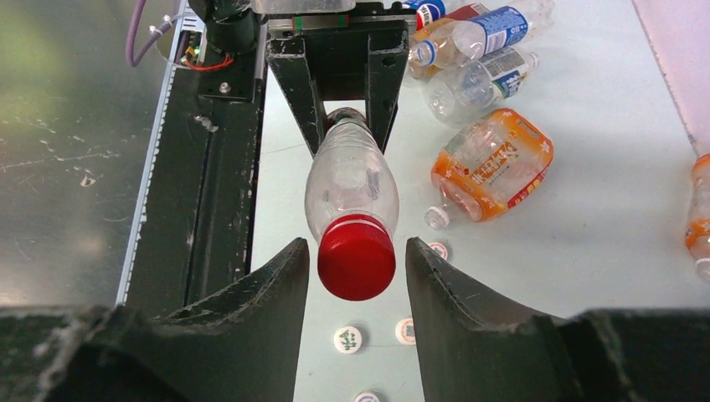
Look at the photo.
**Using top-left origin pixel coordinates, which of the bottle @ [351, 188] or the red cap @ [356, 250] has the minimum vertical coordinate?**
the bottle

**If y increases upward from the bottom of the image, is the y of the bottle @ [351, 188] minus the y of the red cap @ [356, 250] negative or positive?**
positive

